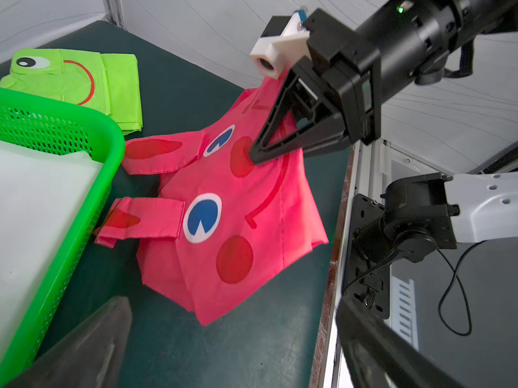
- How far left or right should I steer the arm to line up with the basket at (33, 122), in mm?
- 274 mm left
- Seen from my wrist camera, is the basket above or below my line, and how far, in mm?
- 32 mm up
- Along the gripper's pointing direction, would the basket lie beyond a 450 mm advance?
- No
